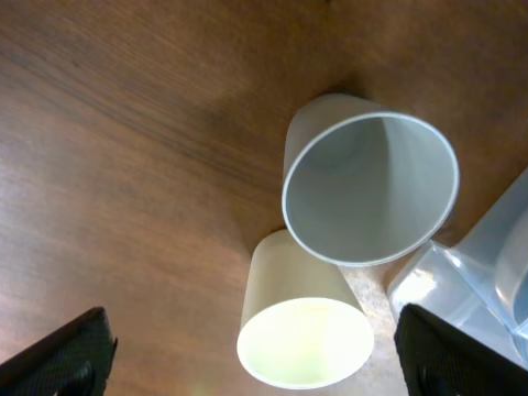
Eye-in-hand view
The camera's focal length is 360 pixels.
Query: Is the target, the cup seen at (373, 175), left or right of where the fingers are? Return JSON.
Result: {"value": "right"}
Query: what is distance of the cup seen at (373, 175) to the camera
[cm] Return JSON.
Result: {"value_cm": 21.9}
